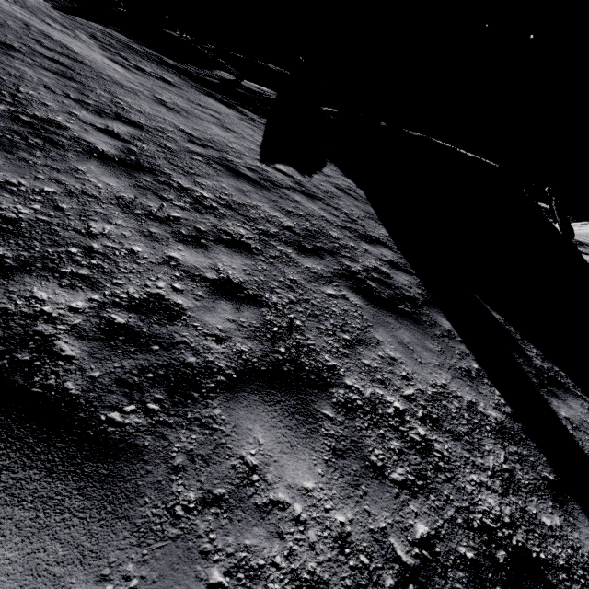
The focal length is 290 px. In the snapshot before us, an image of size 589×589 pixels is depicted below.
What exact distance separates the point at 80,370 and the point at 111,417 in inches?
15.9

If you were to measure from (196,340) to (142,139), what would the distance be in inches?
194

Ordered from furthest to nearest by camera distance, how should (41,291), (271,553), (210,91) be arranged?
(210,91), (41,291), (271,553)

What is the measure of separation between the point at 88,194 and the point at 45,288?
1720 millimetres

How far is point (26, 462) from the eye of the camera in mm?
1479

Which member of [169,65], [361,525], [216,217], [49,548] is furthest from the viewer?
[169,65]

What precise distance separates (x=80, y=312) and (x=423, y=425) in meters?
3.19

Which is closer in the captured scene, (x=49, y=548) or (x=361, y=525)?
(x=49, y=548)

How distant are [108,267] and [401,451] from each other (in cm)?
310

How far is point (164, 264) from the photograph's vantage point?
309 centimetres

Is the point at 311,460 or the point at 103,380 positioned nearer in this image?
the point at 103,380

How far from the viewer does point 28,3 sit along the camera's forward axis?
10445 mm

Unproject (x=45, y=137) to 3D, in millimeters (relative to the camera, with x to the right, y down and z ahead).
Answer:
(-3441, -2169, 4070)

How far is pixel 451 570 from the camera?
6.45 ft

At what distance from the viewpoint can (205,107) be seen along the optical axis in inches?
418

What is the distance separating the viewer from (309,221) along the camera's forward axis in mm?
6008

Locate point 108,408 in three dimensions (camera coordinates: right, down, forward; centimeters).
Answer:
(-116, 71, 183)

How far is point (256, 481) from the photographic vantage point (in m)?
1.86

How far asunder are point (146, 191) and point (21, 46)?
646 cm

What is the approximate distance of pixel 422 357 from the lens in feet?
12.7

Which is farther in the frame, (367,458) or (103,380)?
(367,458)

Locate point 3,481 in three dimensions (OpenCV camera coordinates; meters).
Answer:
(-1.38, 0.89, 1.39)

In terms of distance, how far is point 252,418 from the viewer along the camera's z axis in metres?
2.18
